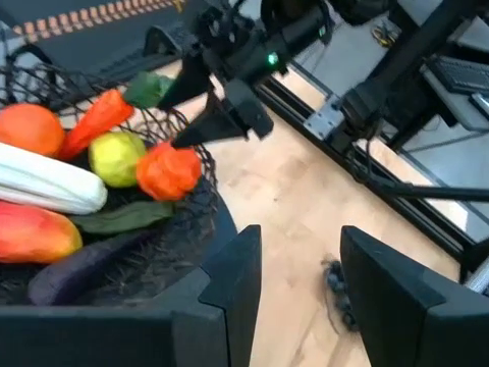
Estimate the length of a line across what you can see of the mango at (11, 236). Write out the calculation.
Real size: about 5.7 cm
Opposite edges: (8, 262), (16, 204)
Apparent size = sqrt((16 - 8)^2 + (262 - 204)^2) = 59 px
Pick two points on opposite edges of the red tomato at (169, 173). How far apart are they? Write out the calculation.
Real size: about 7.2 cm
Opposite edges: (137, 165), (197, 180)
Apparent size = sqrt((197 - 137)^2 + (180 - 165)^2) = 62 px
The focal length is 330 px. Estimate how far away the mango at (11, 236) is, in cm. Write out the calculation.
Depth = focal length * real size / apparent size = 330 * 5.7 / 59 = 31.9 cm
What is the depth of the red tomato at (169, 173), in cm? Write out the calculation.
Depth = focal length * real size / apparent size = 330 * 7.2 / 62 = 38.3 cm
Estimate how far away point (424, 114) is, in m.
1.708
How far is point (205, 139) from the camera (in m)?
0.338
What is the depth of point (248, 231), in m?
0.101
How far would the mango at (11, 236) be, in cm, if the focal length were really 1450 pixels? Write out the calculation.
Depth = focal length * real size / apparent size = 1450 * 5.7 / 59 = 140.1 cm
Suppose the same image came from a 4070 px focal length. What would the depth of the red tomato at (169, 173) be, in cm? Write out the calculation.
Depth = focal length * real size / apparent size = 4070 * 7.2 / 62 = 472.6 cm
